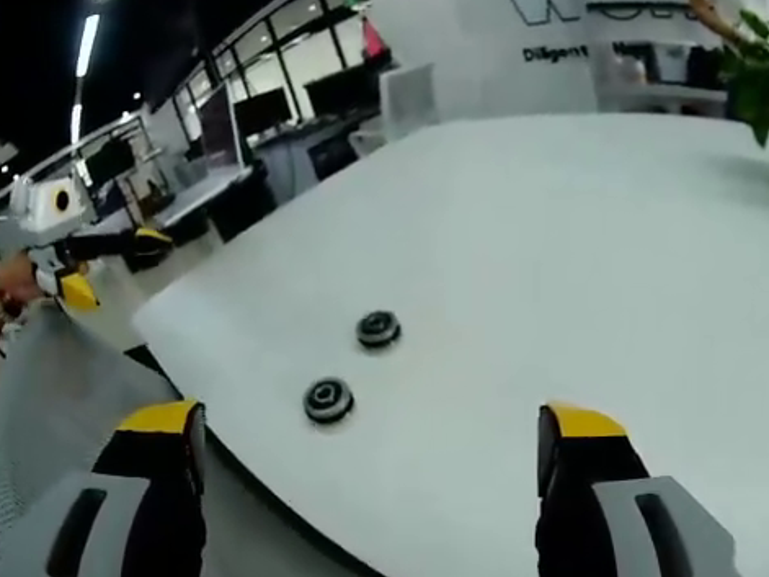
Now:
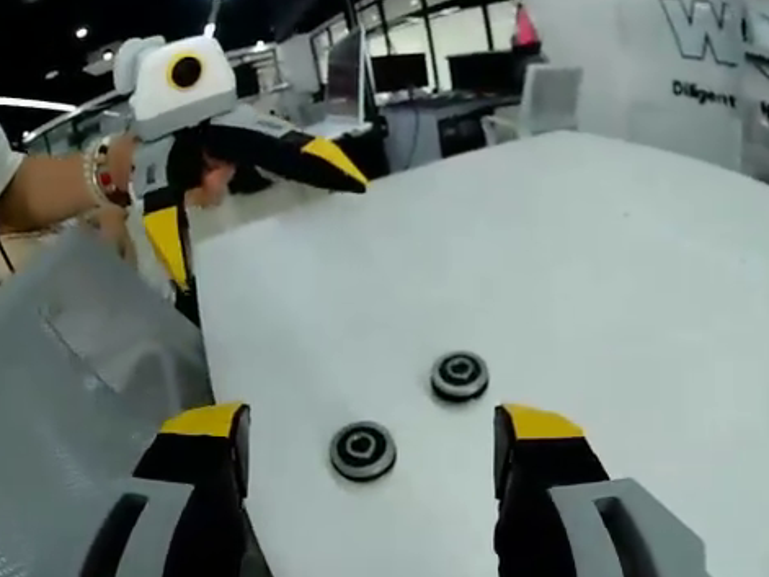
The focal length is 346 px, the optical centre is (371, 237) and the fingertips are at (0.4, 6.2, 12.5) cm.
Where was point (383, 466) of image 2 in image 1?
[344, 404]
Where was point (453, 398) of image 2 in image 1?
[376, 344]
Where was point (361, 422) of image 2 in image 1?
[321, 379]
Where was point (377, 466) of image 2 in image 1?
[340, 405]
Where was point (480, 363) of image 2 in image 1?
[390, 315]
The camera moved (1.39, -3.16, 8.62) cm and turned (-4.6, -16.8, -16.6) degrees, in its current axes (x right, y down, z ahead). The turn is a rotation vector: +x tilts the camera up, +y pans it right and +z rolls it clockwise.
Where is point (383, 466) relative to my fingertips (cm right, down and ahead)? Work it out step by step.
Match in image 1: (344, 404)
Lens distortion: too large to triangulate
Depth by eye ≈ 17.7 cm
Right of the camera ≈ 0.7 cm
Down from the camera ≈ 13.9 cm
From the fingertips = (right, down, depth) - fingertips = (0.7, 13.9, 17.7) - (0.4, 6.2, 12.5) = (0.3, 7.7, 5.2) cm
Between the fingers? no
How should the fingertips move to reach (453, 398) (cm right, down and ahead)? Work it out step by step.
Match in image 1: (376, 344)
Lens distortion: too large to triangulate
Depth by eye ≈ 22.1 cm
Right of the camera ≈ 5.7 cm
Down from the camera ≈ 11.3 cm
From the fingertips = (right, down, depth) - fingertips = (5.7, 11.3, 22.1) - (0.4, 6.2, 12.5) = (5.3, 5.1, 9.6) cm
Between the fingers? no
